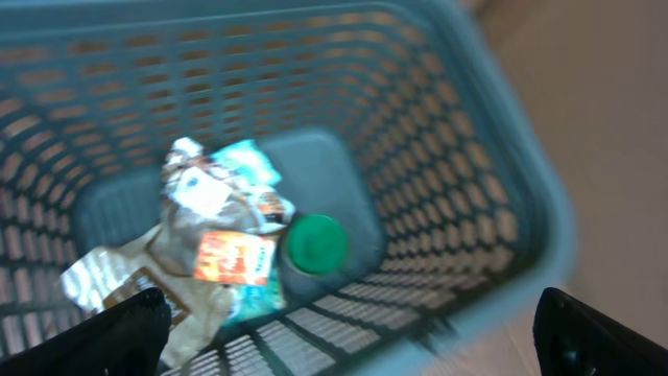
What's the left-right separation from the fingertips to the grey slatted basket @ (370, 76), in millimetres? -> 40 mm to the right
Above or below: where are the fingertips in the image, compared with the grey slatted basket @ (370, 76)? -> below
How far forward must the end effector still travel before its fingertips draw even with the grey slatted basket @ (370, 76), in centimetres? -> about 34.0 cm
